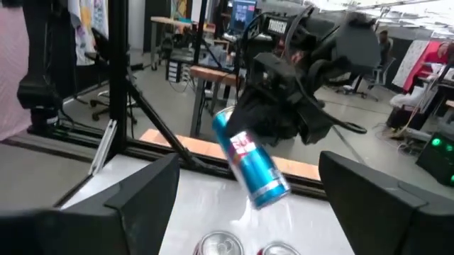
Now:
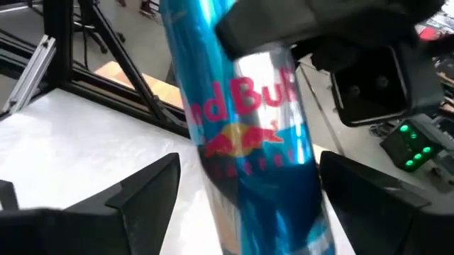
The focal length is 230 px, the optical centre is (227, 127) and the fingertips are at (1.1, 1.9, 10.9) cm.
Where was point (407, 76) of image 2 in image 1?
[305, 122]
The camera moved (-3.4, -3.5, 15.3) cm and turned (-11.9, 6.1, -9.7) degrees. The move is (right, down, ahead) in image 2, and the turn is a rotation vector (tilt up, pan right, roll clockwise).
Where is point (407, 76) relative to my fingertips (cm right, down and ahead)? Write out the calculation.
In image 1: (305, 122)
Lens distortion: small
Without the rotation = (305, 122) rotated by (11.9, -6.1, 9.7) degrees = (284, 86)
Shift in x = 284 - 407 = -123 px
Pixels from centre = 284 - 227 = 57 px
Depth = (focal length * move right - pixels from centre * move ahead) / shift = (230 * (-3.4) - 57 * 15.3) / (-123) = (-782 - 872.1) / (-123) = -1654.1 / (-123) = 13.4 cm
Right of the camera: about 10.7 cm
Down from the camera: about -3.0 cm
Offset = (right, down, depth) - fingertips = (10.7, -3.0, 13.4) - (1.1, 1.9, 10.9) = (9.6, -4.9, 2.5) cm
Between the fingers? no
